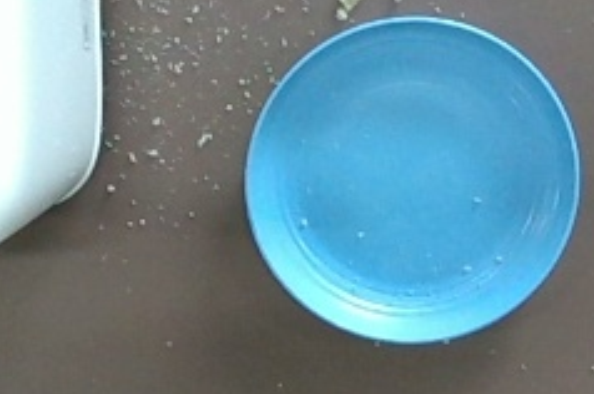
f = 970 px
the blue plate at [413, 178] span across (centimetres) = 20
